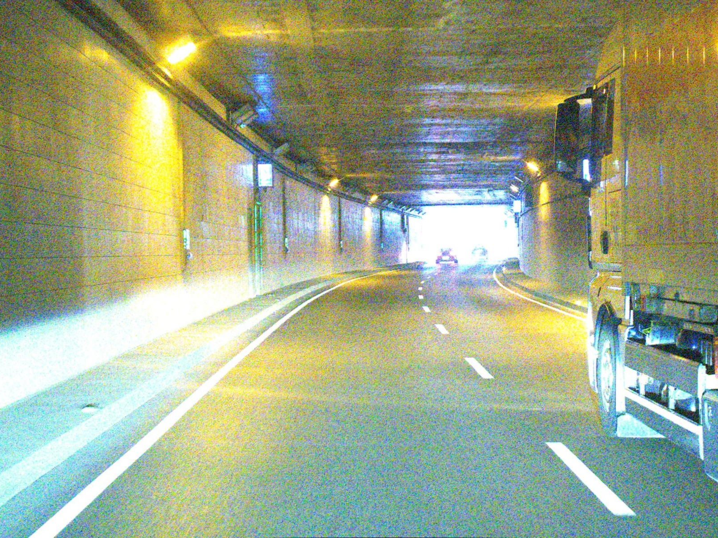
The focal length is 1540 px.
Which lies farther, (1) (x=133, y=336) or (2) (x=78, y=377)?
(1) (x=133, y=336)

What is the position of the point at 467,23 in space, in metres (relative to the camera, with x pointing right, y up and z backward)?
(1.53, 3.43, -21.61)

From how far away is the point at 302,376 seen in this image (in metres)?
17.6

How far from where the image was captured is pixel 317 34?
22.5 meters

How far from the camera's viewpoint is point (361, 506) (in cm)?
900

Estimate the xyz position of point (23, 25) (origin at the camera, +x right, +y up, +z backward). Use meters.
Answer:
(-2.79, 2.02, -12.82)

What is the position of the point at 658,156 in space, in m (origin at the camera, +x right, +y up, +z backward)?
(2.01, 0.75, -10.27)

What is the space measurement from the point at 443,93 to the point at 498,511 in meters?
23.5

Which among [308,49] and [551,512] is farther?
[308,49]

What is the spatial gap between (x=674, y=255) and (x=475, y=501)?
2.06 metres

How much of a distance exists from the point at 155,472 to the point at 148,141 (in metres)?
10.00

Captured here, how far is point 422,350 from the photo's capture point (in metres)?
22.2

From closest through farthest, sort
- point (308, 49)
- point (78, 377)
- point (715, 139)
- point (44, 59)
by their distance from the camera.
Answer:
point (715, 139)
point (44, 59)
point (78, 377)
point (308, 49)

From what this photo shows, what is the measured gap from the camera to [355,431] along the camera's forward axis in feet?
41.0

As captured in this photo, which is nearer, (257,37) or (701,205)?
(701,205)

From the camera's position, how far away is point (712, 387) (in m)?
8.78

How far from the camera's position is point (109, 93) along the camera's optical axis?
665 inches

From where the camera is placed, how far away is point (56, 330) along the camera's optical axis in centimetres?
1391

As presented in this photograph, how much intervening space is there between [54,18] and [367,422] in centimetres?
466

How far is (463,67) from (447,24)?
5.58 m

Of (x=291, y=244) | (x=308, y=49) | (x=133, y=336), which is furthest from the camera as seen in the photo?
(x=291, y=244)

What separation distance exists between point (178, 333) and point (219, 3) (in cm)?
524

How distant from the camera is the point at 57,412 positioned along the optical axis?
40.3 feet
